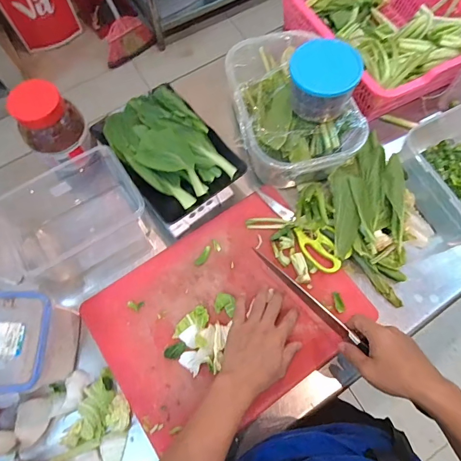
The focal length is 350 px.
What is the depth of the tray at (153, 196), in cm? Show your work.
Opposite edges: (103, 119), (182, 216)
Real span ≈ 21.9 cm
Span in pixels = √((182 − 103)² + (216 − 119)²) = 125 px
Distance from the camera = focal length × real span ÷ span in pixels = 350 × 21.9 ÷ 125 = 61.3 cm
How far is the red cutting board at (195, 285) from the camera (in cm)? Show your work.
Opposite edges: (133, 412), (346, 273)
Real span ≈ 41.2 cm
Span in pixels = √((346 − 133)² + (412 − 273)²) = 254 px
Distance from the camera = focal length × real span ÷ span in pixels = 350 × 41.2 ÷ 254 = 56.8 cm
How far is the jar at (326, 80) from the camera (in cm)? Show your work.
Opposite edges: (322, 38), (322, 122)
Real span ≈ 13.8 cm
Span in pixels = 122 − 38 = 84 px
Distance from the camera = focal length × real span ÷ span in pixels = 350 × 13.8 ÷ 84 = 57.5 cm
